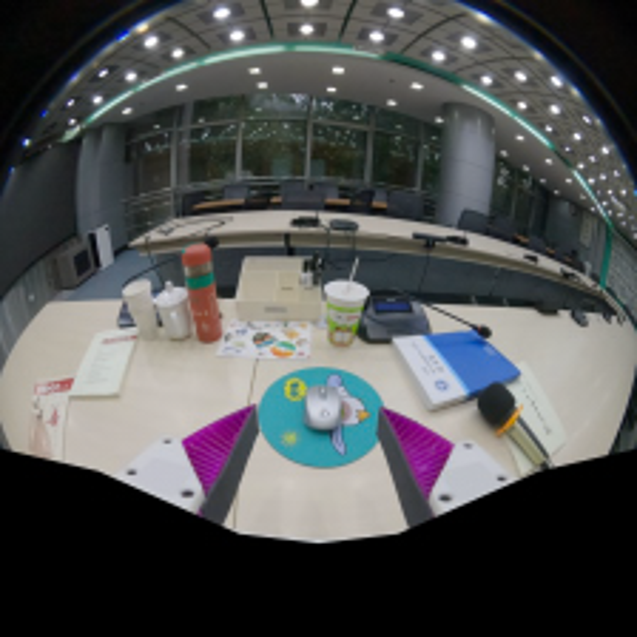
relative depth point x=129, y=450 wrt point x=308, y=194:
-2.26 m
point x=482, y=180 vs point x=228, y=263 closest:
point x=228, y=263
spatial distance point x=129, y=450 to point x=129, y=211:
5.65 m
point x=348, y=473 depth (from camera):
0.31 m
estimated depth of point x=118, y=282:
2.45 m
